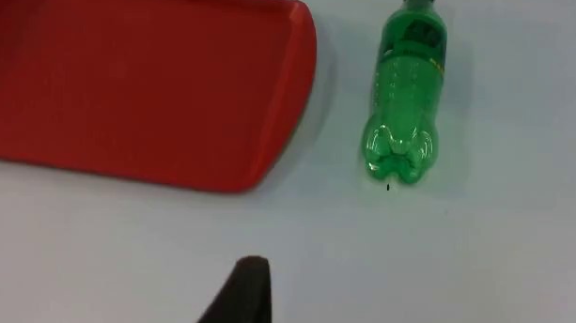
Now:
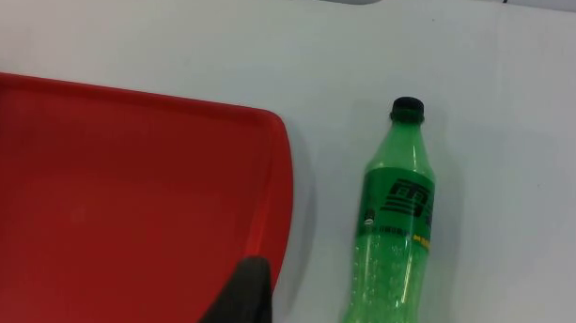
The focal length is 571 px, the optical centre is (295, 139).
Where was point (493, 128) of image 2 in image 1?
[496, 18]
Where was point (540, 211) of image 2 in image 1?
[543, 73]
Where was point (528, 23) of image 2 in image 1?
out of view
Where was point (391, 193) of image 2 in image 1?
[408, 29]
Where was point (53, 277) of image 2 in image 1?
[93, 109]
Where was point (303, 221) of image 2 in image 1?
[326, 77]
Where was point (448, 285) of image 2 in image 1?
[461, 122]
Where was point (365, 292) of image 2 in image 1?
[386, 100]
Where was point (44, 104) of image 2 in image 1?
out of view
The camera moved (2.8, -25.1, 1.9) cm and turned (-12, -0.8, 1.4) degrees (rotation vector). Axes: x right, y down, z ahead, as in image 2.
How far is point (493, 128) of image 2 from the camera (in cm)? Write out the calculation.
Same point in image 1: (496, 18)
Lens distortion: small
Corrected for the turn = (496, 18) rotated by (12, 0.8, -1.4) degrees = (515, -121)
Disparity in y = -121 - 128 = -249 px
Pixels from centre = -121 - 139 = -260 px
Depth = (focal length * move down - pixels from centre * move ahead) / disparity = (571 * (-25.1) - (-260) * 1.9) / (-249) = (-14332.1 - (-494)) / (-249) = -13838.1 / (-249) = 55.6 cm
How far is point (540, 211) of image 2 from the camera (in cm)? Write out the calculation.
Same point in image 1: (543, 73)
Lens distortion: small
Corrected for the turn = (543, 73) rotated by (12, 0.8, -1.4) degrees = (562, -61)
Disparity in y = -61 - 211 = -272 px
Pixels from centre = -61 - 139 = -200 px
Depth = (focal length * move down - pixels from centre * move ahead) / disparity = (571 * (-25.1) - (-200) * 1.9) / (-272) = (-14332.1 - (-380)) / (-272) = -13952.1 / (-272) = 51.3 cm
